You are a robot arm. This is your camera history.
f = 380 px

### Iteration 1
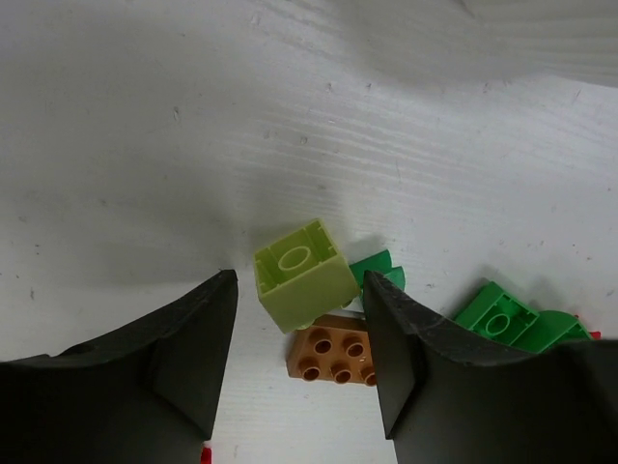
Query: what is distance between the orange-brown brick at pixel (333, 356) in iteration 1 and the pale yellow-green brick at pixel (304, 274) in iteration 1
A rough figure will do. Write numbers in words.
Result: six centimetres

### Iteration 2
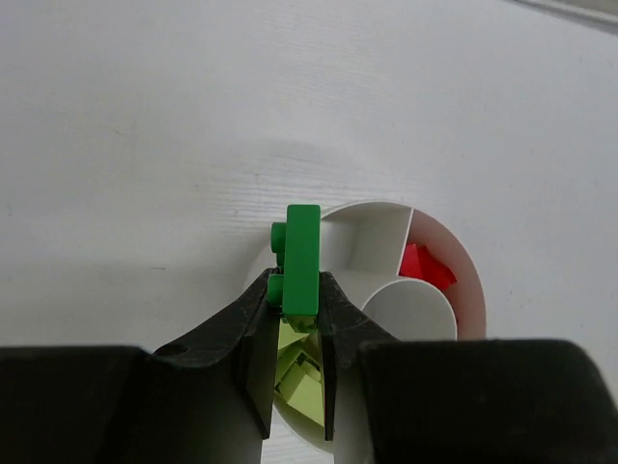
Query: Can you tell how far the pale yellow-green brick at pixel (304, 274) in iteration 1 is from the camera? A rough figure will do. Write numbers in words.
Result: thirteen centimetres
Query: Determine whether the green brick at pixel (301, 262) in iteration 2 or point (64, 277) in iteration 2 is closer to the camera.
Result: the green brick at pixel (301, 262) in iteration 2
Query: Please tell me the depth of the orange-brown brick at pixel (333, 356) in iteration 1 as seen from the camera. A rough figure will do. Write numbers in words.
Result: seventeen centimetres
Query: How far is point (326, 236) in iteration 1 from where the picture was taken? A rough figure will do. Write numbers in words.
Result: fourteen centimetres
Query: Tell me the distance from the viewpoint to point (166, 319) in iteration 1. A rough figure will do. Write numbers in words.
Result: nine centimetres
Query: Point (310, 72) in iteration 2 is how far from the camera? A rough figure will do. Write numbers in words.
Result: thirty-one centimetres
